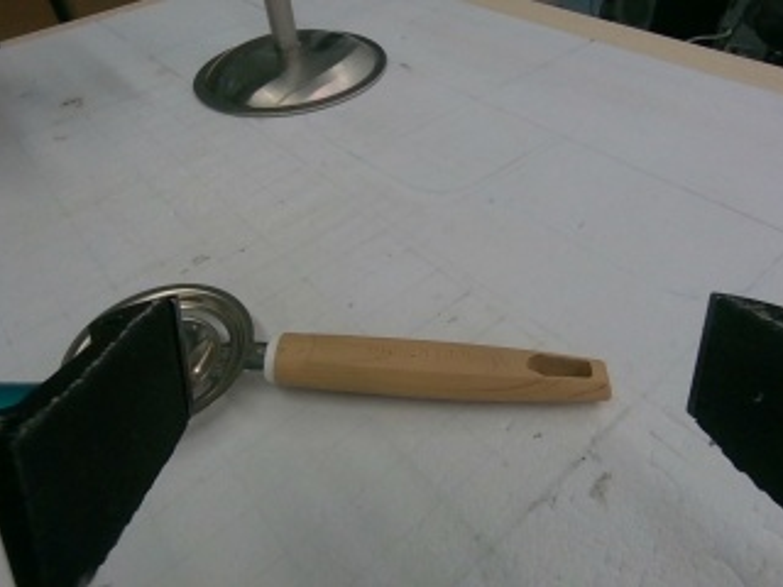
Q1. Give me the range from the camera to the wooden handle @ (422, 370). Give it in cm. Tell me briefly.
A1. Along the camera's viewing axis, the wooden handle @ (422, 370) is 18.6 cm out.

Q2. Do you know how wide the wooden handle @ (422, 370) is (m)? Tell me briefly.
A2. The width across the wooden handle @ (422, 370) works out to 0.019 m.

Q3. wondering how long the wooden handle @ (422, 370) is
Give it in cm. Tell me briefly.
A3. The length of the wooden handle @ (422, 370) is about 11.8 cm.

